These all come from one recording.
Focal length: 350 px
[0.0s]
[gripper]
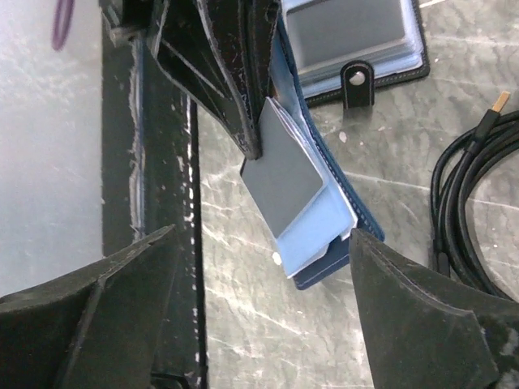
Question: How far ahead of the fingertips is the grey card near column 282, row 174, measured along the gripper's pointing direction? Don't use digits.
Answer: Five centimetres

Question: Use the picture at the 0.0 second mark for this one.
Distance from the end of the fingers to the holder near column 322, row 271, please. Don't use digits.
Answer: Seven centimetres

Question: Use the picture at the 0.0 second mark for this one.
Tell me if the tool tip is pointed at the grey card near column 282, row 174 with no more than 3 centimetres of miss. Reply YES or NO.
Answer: YES

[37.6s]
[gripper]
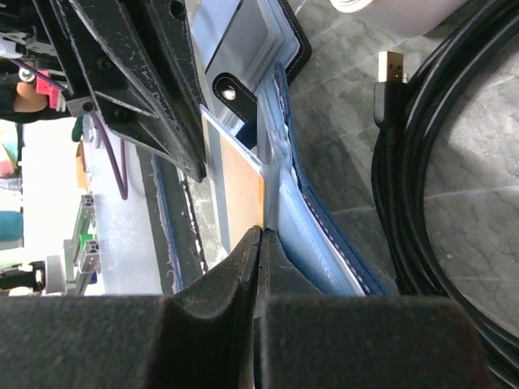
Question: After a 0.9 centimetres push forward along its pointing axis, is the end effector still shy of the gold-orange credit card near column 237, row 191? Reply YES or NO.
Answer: YES

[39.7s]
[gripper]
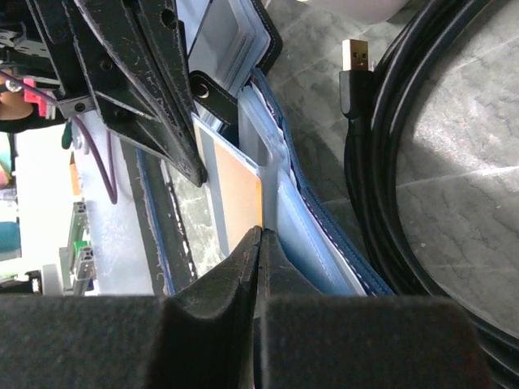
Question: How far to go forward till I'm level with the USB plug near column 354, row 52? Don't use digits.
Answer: Five centimetres

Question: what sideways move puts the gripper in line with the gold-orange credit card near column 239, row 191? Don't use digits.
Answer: One centimetre to the left

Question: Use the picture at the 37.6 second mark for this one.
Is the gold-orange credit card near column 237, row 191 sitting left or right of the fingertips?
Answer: Left

